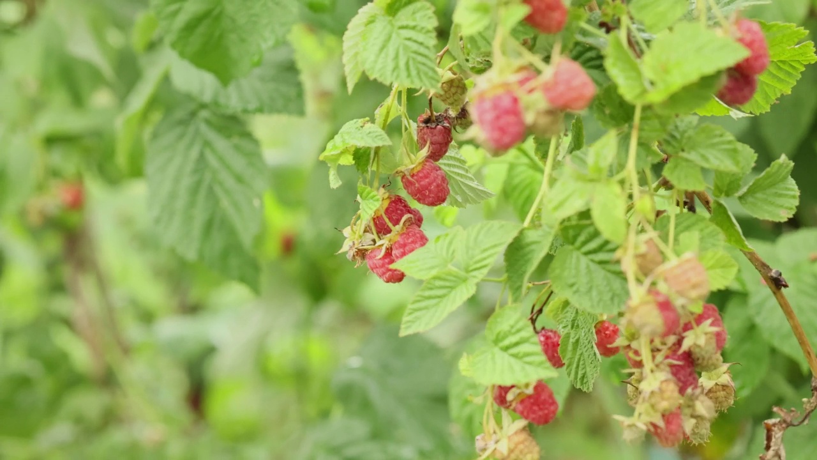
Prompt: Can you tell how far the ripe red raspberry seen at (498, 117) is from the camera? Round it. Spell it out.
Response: thirty-eight centimetres

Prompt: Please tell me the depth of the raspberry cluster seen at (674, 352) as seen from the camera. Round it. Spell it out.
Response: forty-two centimetres

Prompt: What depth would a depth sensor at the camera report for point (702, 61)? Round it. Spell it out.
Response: thirty-eight centimetres

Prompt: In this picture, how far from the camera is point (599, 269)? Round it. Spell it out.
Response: forty-two centimetres

